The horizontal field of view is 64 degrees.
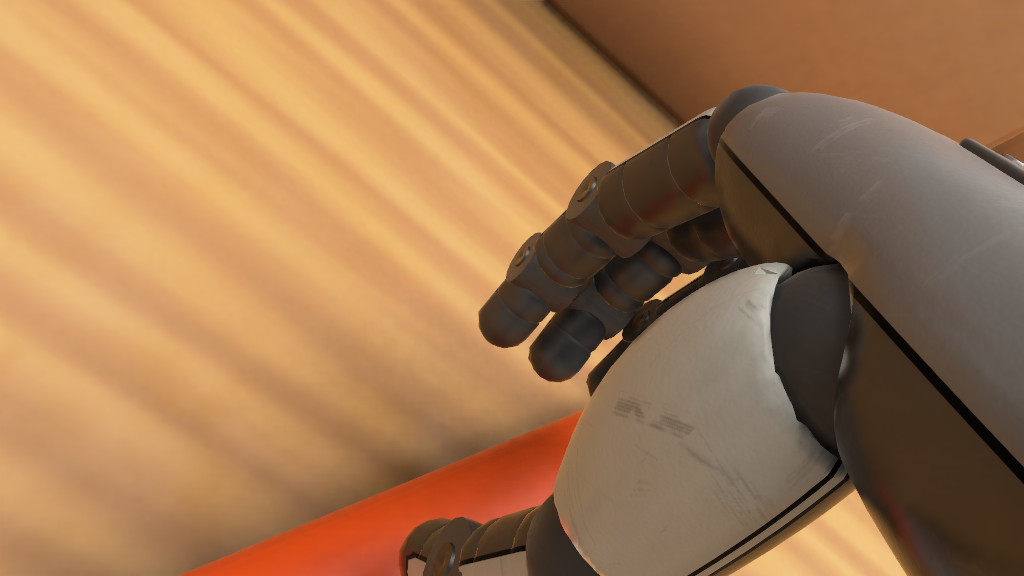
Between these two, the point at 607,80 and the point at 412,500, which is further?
the point at 607,80

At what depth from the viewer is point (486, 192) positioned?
24.4 centimetres

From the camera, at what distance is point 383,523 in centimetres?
15.4

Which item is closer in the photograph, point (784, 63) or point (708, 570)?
point (708, 570)

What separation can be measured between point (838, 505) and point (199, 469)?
0.22 m

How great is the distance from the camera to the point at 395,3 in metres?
0.26

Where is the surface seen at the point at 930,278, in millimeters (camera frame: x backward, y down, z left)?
(-66, -1, -34)

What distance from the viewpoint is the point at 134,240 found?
0.17 meters

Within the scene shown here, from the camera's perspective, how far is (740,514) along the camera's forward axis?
3.09 inches

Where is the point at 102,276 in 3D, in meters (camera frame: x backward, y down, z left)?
(-0.167, -0.002, 0.084)

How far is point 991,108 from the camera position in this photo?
0.28m

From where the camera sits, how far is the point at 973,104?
0.28 m

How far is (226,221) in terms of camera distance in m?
0.19

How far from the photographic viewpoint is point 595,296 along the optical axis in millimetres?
169

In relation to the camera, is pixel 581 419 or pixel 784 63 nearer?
pixel 581 419

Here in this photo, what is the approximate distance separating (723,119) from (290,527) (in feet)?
0.39

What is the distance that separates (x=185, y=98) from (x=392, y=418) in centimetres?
9.1

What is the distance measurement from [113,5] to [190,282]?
0.07 metres

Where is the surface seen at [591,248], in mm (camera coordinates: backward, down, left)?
(-151, -7, -15)

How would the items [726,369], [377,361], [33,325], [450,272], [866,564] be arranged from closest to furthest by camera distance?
[726,369] < [33,325] < [377,361] < [450,272] < [866,564]

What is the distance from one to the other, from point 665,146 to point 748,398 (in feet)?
0.21

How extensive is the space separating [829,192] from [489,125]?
0.18m

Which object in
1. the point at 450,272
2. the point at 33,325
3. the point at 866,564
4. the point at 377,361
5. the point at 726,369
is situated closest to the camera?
the point at 726,369
